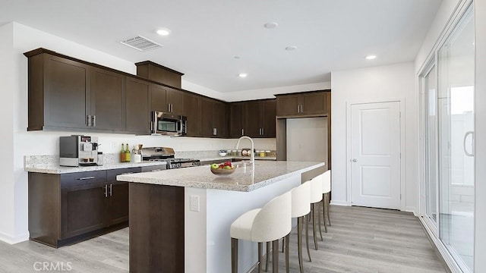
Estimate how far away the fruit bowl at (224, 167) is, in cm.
226.2
